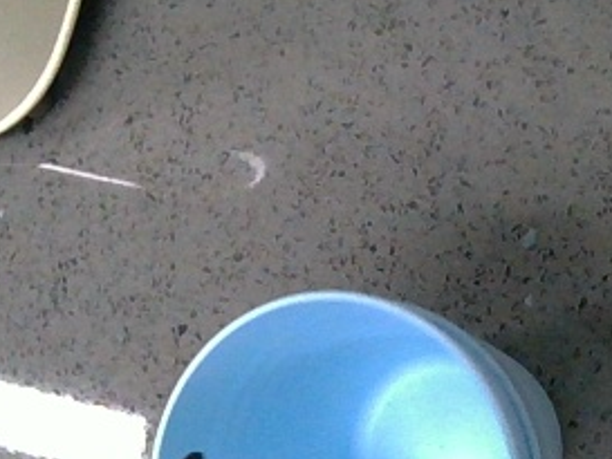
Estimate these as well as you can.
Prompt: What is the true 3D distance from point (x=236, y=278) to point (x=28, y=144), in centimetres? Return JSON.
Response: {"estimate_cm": 9.9}

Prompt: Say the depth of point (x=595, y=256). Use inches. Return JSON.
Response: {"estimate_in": 9.5}

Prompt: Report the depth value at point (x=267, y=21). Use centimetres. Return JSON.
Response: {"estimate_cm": 29.8}

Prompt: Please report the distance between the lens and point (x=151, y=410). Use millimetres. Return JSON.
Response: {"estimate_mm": 297}

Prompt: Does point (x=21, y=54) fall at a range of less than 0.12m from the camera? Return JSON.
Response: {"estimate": false}

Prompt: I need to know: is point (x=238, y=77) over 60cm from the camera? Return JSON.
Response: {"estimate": false}

